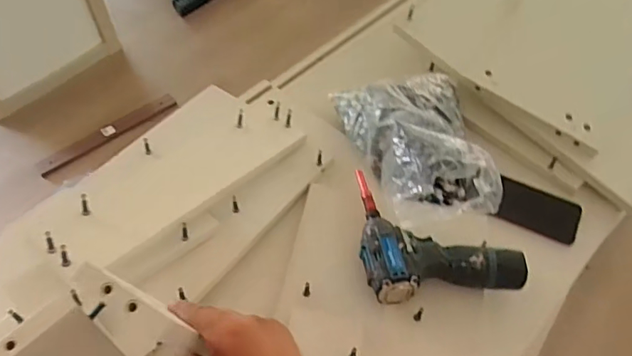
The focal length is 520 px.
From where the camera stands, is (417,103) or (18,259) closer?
(18,259)

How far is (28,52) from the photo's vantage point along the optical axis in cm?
211.0

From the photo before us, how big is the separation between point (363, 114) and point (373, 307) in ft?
1.075

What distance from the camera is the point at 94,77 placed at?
2251mm

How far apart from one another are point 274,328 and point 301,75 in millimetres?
638

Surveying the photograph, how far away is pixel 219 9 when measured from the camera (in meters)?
2.629

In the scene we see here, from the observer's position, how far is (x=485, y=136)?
0.915m

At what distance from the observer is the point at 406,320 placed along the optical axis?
0.657 meters

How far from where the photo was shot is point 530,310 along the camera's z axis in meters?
0.693

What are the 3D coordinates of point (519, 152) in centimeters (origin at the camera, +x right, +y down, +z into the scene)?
(34.2, -4.3, 88.4)

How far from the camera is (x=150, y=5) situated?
2623 mm

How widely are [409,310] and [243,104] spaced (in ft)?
1.495

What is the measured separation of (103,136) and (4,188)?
0.397 meters

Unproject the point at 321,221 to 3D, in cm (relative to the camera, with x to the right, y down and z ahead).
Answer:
(0.8, 6.2, 74.4)

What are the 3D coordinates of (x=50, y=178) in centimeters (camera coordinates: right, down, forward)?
(-95.5, 0.1, 188.8)

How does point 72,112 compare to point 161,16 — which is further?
point 161,16

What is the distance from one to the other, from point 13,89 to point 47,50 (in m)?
0.209

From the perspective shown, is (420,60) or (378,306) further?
(420,60)

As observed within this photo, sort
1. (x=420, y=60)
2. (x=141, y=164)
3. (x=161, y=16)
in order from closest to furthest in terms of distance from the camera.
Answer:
1. (x=141, y=164)
2. (x=420, y=60)
3. (x=161, y=16)

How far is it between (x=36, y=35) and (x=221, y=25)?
2.686 feet

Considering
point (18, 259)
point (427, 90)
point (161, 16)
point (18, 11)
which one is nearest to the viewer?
point (18, 259)

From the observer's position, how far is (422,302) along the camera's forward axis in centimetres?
66.6

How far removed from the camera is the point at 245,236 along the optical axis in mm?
737
